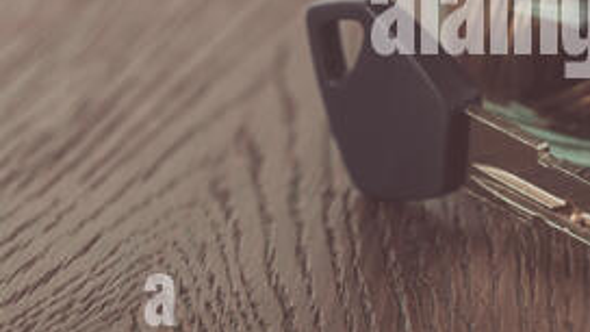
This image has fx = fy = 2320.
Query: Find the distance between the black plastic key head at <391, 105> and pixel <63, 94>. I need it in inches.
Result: 3.2
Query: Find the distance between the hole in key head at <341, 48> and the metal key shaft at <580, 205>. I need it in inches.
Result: 2.1
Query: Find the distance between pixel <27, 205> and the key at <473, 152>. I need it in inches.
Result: 2.9
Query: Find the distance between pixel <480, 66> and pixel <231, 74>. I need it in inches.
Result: 2.6
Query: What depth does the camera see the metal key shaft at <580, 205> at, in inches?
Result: 13.0
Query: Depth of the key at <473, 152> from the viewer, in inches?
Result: 13.6
